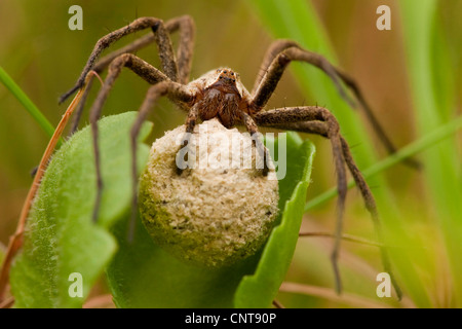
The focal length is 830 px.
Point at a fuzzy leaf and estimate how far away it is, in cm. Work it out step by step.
Position in the image: (72, 217)
Endpoints: (35, 305), (127, 112)
Size in the image = sqrt((127 - 35)**2 + (305 - 112)**2) = 214 px
Actual size ~ 1.2 cm
Distance = focal length * actual size / size in the image = 830 * 1.2 / 214 = 4.7 cm
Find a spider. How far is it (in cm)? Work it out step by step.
Position in the image: (226, 102)
Endpoints: (93, 49), (392, 148)
Size in the image = sqrt((392 - 93)**2 + (148 - 49)**2) = 315 px
Actual size ~ 2.3 cm
Distance = focal length * actual size / size in the image = 830 * 2.3 / 315 = 6.1 cm
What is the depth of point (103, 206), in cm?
4.4
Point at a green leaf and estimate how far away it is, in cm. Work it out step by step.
Position in the image: (203, 284)
Endpoints: (115, 302), (304, 202)
Size in the image = sqrt((304 - 115)**2 + (302 - 202)**2) = 214 px
Actual size ~ 1.4 cm
Distance = focal length * actual size / size in the image = 830 * 1.4 / 214 = 5.4 cm
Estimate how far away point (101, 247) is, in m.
0.044
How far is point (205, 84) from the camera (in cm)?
6.1
